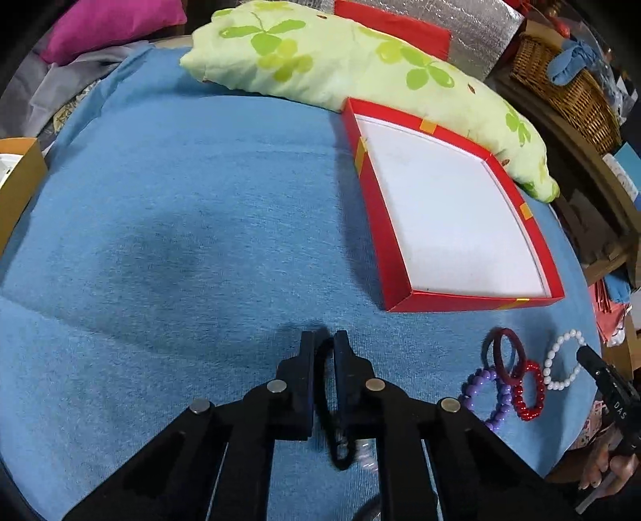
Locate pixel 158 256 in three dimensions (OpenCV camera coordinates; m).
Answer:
(-0.106, -0.012, 0.136)

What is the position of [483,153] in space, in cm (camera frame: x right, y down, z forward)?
(27.3, -20.3, 30.7)

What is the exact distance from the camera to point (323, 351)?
0.443 feet

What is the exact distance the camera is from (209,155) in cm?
18.8

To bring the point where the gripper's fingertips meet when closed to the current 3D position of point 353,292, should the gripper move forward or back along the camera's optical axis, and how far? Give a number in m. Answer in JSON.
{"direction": "forward", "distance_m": 0.027}

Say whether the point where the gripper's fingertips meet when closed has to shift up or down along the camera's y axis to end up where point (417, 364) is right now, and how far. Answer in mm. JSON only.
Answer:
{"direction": "down", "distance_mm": 23}

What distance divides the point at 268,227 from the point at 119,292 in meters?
0.113

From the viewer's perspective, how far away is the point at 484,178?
0.962 feet

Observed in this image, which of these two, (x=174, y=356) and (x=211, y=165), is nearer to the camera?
(x=174, y=356)

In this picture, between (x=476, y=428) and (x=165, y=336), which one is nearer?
(x=476, y=428)

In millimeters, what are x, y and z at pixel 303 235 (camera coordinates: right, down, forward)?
(-12, -27, 168)

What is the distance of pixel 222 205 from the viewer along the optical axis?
6.51 inches

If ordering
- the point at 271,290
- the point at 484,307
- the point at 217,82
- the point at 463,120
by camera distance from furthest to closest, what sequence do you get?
the point at 463,120, the point at 217,82, the point at 484,307, the point at 271,290

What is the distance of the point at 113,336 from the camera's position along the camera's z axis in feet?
0.347

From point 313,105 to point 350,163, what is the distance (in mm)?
131

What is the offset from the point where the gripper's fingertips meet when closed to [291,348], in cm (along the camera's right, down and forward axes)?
(-1.6, 0.6, 0.2)

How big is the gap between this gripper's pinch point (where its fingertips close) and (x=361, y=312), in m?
0.036

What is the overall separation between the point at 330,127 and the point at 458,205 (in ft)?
0.560

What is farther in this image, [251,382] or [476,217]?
[476,217]

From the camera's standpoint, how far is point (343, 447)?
0.109 metres

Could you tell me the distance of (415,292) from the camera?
0.128 metres

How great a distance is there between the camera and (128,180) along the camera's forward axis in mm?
157

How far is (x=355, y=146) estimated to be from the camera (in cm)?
21.6

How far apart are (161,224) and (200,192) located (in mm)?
40

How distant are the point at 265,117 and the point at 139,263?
211 millimetres

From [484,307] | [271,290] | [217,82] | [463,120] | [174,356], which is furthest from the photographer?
[463,120]

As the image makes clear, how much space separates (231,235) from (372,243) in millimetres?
101
